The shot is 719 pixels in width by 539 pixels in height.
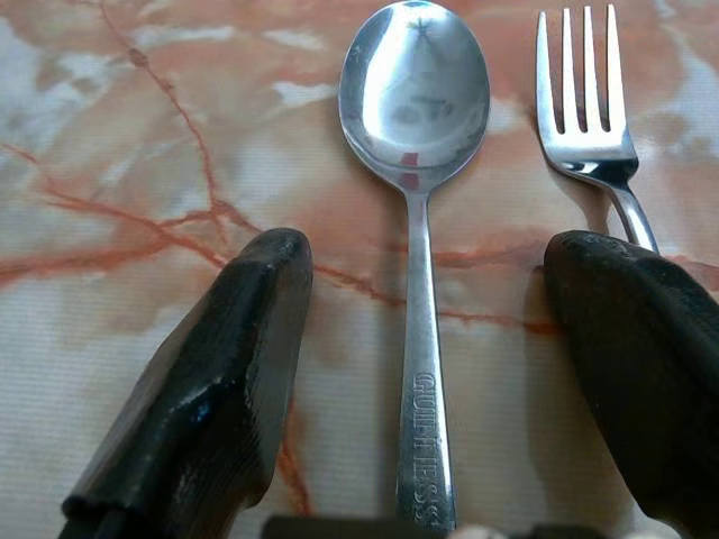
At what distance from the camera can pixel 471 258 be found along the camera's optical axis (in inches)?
4.21

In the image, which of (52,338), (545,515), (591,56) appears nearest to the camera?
(545,515)

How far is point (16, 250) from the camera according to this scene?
0.116 meters

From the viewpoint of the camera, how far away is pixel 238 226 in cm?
11.8

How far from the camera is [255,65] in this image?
0.143 meters

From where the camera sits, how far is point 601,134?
0.117 meters

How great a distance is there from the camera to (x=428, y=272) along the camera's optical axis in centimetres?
10.3

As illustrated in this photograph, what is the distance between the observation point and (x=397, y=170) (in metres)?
0.127

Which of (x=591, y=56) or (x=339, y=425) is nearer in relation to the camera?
(x=339, y=425)

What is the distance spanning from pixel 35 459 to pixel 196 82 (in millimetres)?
109

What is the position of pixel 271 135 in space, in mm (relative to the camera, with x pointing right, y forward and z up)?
(-25, 131, 37)

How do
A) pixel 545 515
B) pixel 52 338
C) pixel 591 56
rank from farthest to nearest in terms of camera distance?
pixel 591 56, pixel 52 338, pixel 545 515

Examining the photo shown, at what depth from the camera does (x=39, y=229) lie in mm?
119

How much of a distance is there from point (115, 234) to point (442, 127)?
0.296ft

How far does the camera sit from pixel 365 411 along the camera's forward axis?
0.090 meters

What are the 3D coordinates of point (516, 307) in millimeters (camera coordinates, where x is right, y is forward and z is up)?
(34, 100, -9)

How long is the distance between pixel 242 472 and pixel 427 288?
59 mm

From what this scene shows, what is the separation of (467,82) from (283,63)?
5.8cm

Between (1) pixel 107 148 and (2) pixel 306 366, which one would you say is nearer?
(2) pixel 306 366

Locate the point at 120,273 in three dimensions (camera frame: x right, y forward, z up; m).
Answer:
(-0.059, 0.112, -0.002)

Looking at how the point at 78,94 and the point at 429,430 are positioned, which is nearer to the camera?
the point at 429,430

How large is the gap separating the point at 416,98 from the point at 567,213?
0.050 meters

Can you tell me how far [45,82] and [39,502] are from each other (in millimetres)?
126
